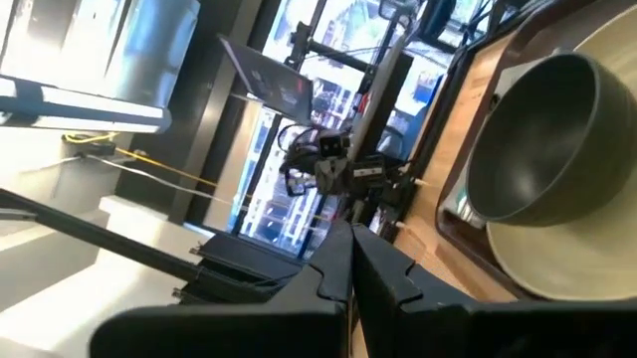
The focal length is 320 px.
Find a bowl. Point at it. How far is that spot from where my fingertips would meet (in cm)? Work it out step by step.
Where the fingertips would meet: pixel (356, 236), depth ≈ 10.9 cm
Bowl: pixel (537, 140), depth ≈ 30.8 cm
Forward = object depth - fingertip depth = 30.8 - 10.9 = 19.9 cm
Right of the fingertips ≈ 19.3 cm
Down from the fingertips ≈ -5.7 cm
Straight-line distance = sqrt(forward^2 + right^2 + down^2) = sqrt(19.9^2 + 19.3^2 + (-5.7)^2) = 28.3 cm
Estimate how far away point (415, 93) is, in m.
3.17
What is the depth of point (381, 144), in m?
1.01
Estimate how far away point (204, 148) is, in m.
3.59
